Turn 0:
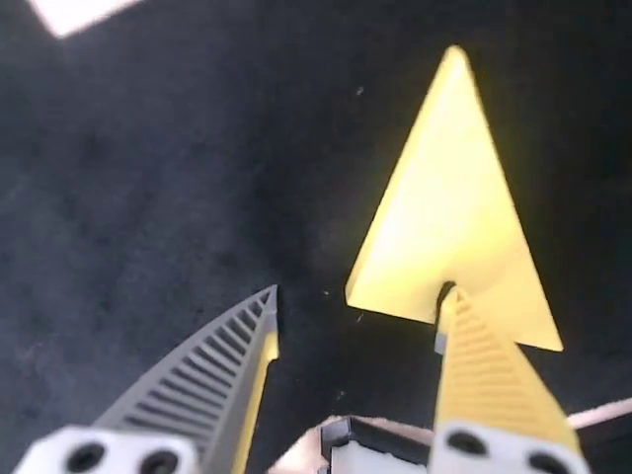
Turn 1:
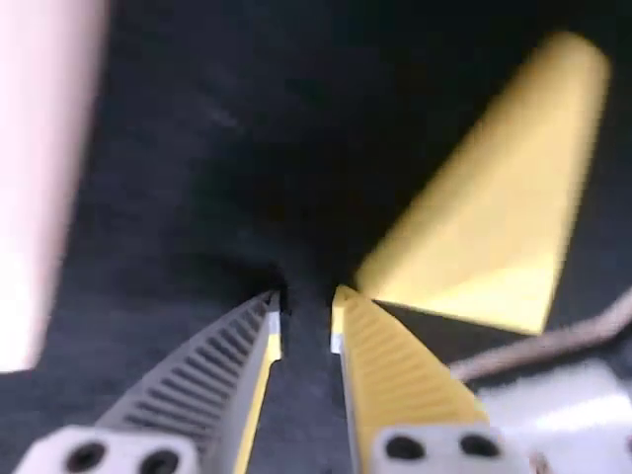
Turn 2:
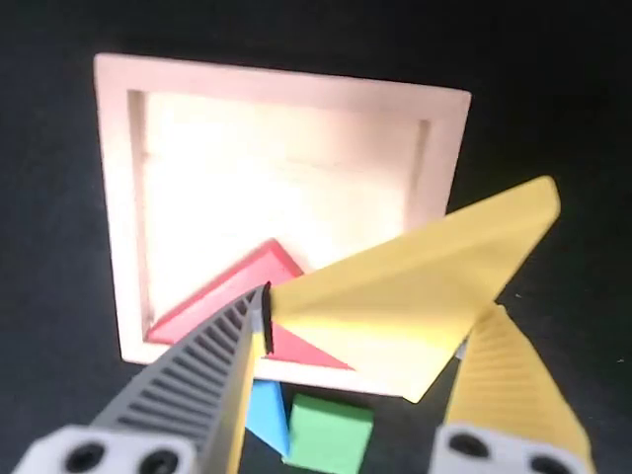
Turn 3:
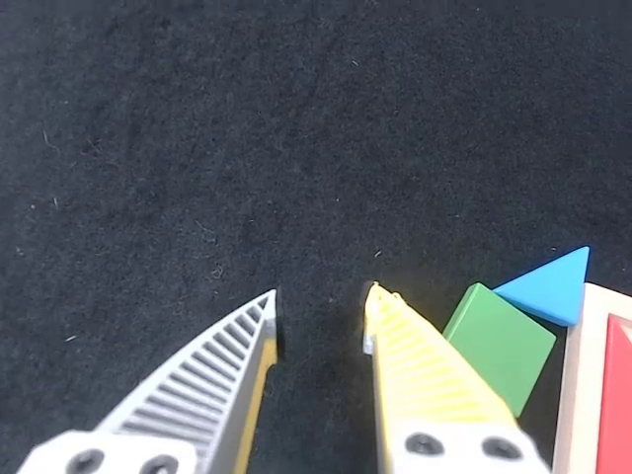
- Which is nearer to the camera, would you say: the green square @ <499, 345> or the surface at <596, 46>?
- The green square @ <499, 345>
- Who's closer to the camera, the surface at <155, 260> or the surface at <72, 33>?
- The surface at <155, 260>
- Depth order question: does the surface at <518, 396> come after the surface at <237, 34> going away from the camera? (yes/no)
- No
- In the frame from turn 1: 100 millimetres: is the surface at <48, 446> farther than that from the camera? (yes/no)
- No
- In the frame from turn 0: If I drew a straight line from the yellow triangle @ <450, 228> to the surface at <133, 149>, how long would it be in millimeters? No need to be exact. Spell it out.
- Eighty-two millimetres
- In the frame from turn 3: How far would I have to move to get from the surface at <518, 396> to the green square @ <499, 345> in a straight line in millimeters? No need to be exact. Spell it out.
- Eighteen millimetres
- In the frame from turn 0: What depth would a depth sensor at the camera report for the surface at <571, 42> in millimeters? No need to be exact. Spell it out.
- Ninety-six millimetres
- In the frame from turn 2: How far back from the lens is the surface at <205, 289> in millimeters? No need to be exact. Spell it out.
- One hundred seventy-six millimetres
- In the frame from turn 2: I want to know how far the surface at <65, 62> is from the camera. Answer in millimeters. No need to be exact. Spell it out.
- One hundred fifty-one millimetres
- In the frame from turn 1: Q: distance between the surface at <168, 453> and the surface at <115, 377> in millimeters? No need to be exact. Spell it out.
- Seventy-five millimetres
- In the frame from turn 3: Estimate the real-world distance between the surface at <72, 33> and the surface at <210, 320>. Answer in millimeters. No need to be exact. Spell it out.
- One hundred thirty-eight millimetres
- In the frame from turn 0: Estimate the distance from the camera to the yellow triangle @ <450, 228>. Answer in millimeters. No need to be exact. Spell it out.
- One hundred eighteen millimetres
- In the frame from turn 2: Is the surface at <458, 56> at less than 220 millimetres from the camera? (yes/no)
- Yes
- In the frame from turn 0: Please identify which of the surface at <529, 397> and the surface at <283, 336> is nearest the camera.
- The surface at <529, 397>
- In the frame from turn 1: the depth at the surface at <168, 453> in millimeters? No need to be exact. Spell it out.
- Seventy-one millimetres
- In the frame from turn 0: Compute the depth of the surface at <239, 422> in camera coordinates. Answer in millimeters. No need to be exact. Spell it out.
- Ninety-one millimetres
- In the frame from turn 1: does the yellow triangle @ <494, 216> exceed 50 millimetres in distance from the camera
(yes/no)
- Yes
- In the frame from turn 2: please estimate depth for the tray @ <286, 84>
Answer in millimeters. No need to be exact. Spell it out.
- One hundred forty-one millimetres
